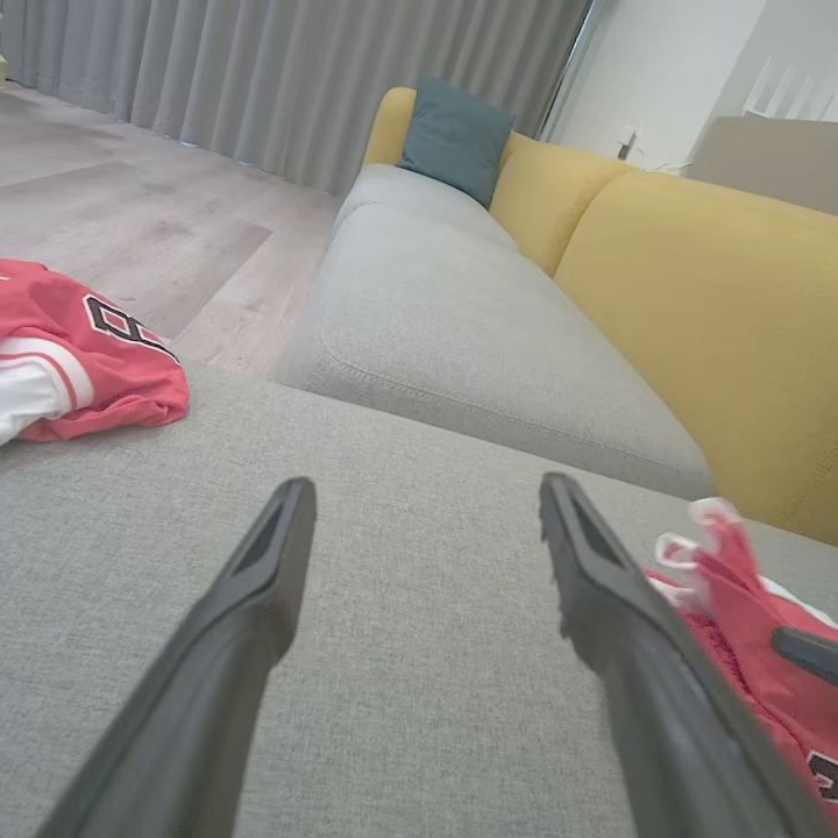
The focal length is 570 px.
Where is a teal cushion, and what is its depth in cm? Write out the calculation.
Pixel: (457, 126)
Edges: (412, 119), (499, 160)
Size in pixels = sqrt((499 - 412)**2 + (160 - 119)**2) = 96 px
Physical size ~ 43.3 cm
Depth = focal length * physical size / size in pixels = 570 * 43.3 / 96 = 257.1 cm
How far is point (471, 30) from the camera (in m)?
3.15
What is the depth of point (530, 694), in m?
0.25
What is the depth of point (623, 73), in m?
2.40
